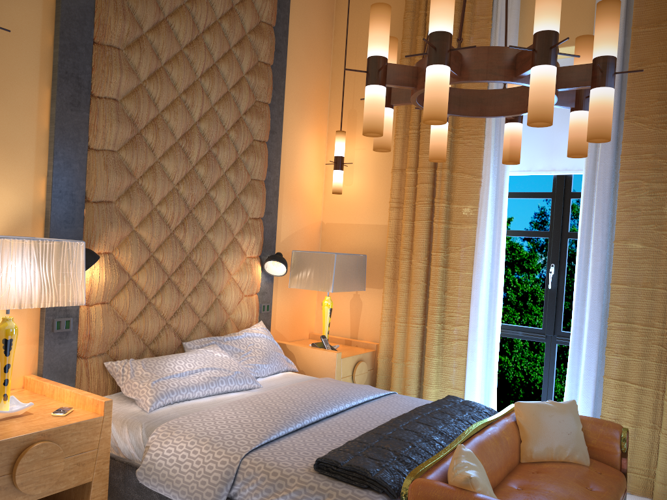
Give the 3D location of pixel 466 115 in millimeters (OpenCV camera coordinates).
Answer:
(639, -707, 2784)

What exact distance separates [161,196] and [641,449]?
11.3ft

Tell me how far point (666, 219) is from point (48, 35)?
12.3ft

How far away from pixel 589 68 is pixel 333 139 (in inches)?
123

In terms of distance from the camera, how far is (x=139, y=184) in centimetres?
349

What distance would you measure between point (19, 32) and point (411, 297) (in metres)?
3.07

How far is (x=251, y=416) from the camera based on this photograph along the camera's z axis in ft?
9.56

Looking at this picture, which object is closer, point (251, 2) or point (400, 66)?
point (400, 66)

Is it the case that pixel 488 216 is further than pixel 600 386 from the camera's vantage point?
Yes

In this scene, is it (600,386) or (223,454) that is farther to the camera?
(600,386)

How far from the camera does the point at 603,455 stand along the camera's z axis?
316 centimetres

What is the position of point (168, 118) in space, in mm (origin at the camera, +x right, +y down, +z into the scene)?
(-1036, -904, 3623)

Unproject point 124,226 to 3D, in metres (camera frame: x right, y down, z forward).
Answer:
(-1.23, -0.21, 3.39)

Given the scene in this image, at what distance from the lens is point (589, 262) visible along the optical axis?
3.94 metres

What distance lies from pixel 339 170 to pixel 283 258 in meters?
0.96

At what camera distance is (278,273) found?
4534mm

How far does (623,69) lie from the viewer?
3.85 meters

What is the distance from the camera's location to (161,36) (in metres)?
3.52

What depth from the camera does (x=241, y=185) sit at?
13.8 ft

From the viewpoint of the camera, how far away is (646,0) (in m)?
3.71

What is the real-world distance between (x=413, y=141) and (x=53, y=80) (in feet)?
8.44

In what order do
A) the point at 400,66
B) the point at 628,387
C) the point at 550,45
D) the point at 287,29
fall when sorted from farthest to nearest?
the point at 287,29 → the point at 628,387 → the point at 400,66 → the point at 550,45

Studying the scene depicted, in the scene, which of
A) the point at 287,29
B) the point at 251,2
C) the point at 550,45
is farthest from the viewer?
the point at 287,29
